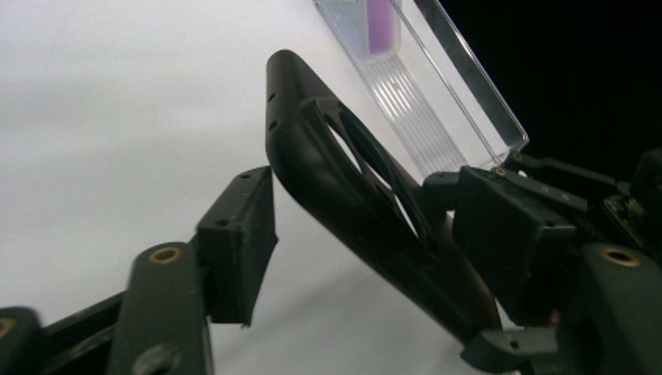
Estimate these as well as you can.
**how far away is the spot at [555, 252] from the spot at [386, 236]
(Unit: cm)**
3.7

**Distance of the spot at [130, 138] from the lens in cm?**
19.8

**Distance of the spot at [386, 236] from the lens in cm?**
8.8

